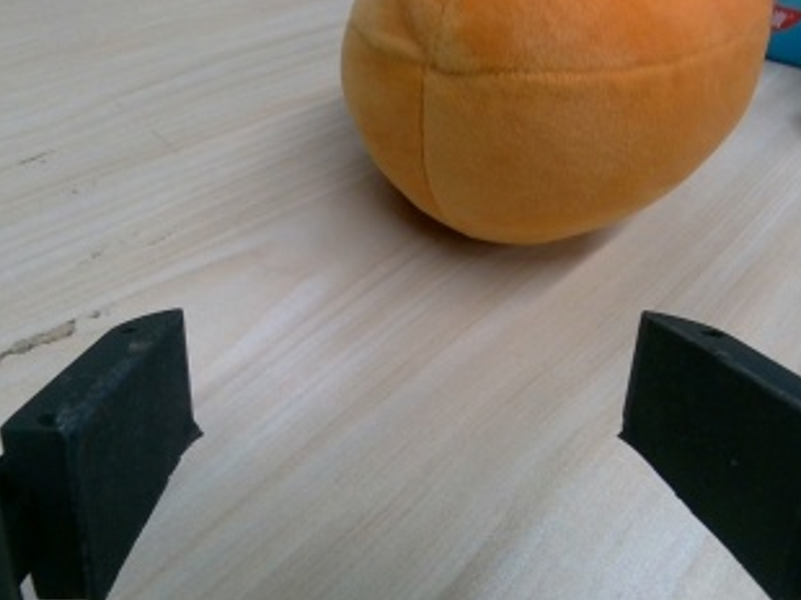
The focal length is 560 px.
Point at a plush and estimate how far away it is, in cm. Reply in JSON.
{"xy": [554, 102], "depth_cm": 13.4}
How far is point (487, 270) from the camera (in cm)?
19.7
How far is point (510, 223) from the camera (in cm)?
16.5
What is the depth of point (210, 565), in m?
0.13
